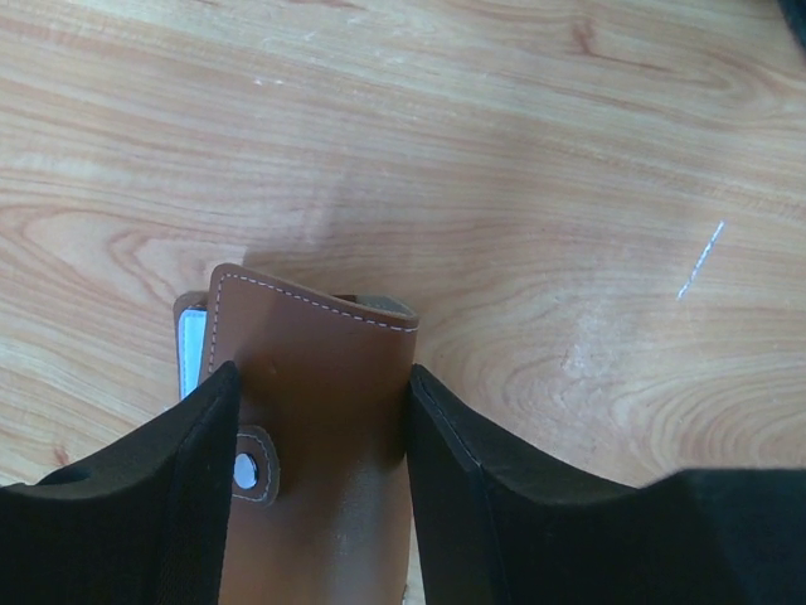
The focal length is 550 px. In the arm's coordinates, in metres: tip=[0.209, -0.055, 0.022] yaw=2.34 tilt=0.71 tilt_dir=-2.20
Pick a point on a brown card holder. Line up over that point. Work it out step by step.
Brown card holder: pixel (320, 347)
Where the gripper would land: (329, 375)
Gap right in the image ≈ 0.000 m
Gap up in the image ≈ 0.013 m
Image right, in the arm's axes = (cos(yaw), sin(yaw)) = (cos(2.34), sin(2.34)) = (-0.696, 0.718)
Image up, in the arm's axes = (-sin(yaw), cos(yaw)) = (-0.718, -0.696)
Move = gap right * image right + gap up * image up = 0.000 * (-0.696, 0.718) + 0.013 * (-0.718, -0.696) = (-0.009, -0.009) m
Target = tip + move = (0.209, -0.055) + (-0.009, -0.009) = (0.200, -0.064) m
Distance to move = sqrt((-0.009)^2 + (-0.009)^2) = 0.013 m
Lined up already (within 0.02 m)? 0.013 < 0.02, so yes
